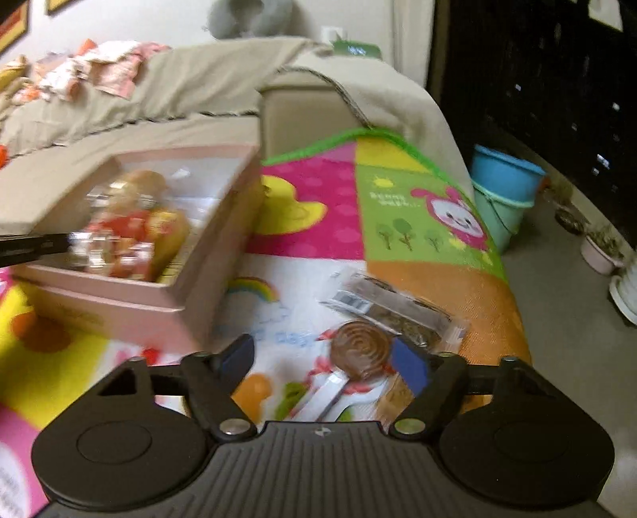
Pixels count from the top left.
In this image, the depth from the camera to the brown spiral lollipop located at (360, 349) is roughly 7 in.
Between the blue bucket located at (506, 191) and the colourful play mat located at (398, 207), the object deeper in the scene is the blue bucket.
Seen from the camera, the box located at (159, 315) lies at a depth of 6 in.
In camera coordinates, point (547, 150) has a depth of 76 in.
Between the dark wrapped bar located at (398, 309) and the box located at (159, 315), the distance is 6 in.
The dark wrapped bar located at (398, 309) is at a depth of 8 in.
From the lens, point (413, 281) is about 9 in away.
